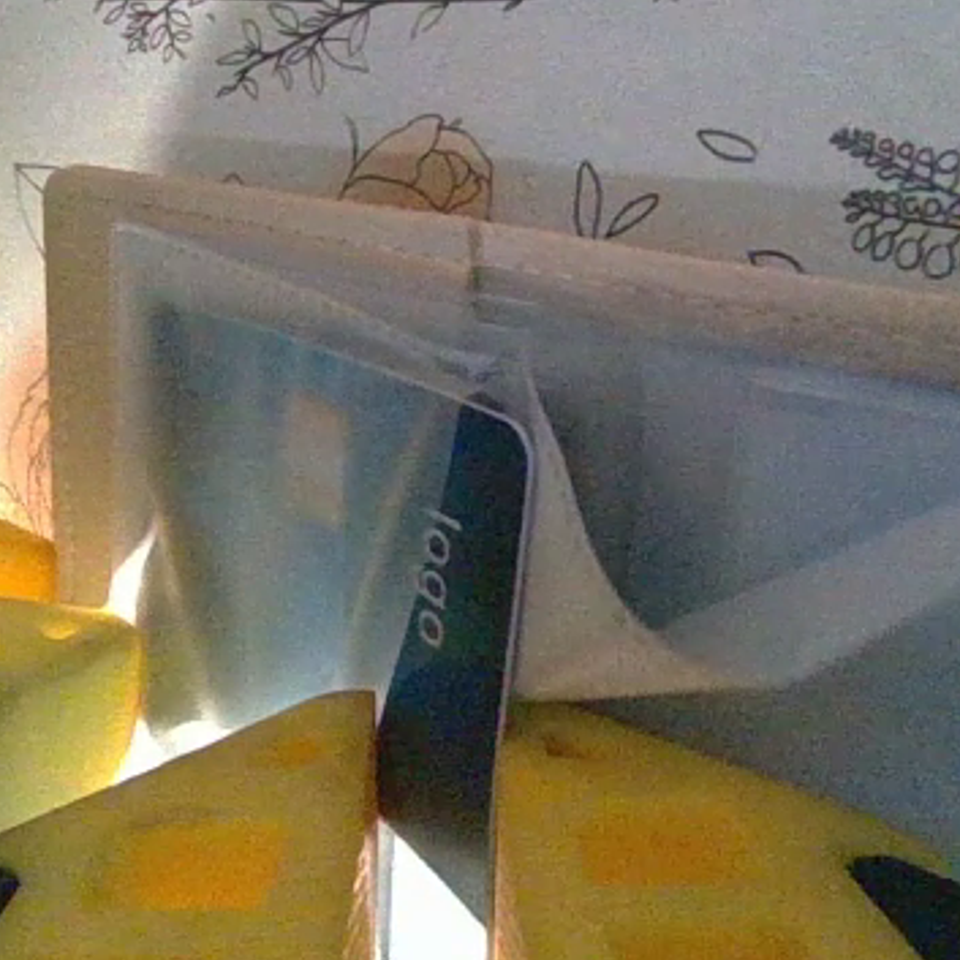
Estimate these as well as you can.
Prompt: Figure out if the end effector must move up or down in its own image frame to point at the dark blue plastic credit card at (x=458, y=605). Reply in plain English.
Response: Shift up.

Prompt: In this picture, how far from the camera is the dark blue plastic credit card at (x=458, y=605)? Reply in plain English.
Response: 9 cm, roughly.

